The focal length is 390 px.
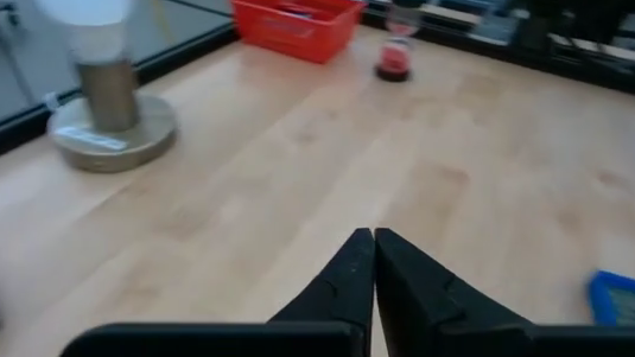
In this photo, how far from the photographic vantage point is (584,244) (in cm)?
28.0

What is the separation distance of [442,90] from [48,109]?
40.3 cm

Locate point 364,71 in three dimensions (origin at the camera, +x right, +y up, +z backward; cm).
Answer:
(6.0, 13.4, -47.9)

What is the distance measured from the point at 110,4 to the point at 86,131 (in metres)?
0.109

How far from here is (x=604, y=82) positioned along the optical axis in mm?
479

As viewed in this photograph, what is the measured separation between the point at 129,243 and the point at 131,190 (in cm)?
5.5

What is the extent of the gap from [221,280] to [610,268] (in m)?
0.270

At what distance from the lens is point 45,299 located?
230 mm

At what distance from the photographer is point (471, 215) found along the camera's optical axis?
0.298m

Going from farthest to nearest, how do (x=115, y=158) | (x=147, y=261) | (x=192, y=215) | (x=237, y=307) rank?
(x=115, y=158), (x=192, y=215), (x=147, y=261), (x=237, y=307)

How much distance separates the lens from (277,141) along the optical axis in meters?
0.359

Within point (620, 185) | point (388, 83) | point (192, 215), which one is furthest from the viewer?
point (388, 83)

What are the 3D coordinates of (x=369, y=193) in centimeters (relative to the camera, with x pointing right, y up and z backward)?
(4.3, -1.2, -31.1)

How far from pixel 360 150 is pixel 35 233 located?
0.255 m

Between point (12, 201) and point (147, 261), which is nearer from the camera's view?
point (147, 261)

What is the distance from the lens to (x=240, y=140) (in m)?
0.358

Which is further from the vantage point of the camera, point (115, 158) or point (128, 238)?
point (115, 158)

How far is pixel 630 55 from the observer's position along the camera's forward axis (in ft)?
1.662

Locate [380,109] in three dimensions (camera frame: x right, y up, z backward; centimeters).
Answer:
(6.8, 7.4, -41.1)

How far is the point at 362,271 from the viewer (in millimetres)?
77

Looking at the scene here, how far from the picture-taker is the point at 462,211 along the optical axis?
30.1 cm

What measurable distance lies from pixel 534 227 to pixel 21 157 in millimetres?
419

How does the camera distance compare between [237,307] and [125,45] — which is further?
[125,45]
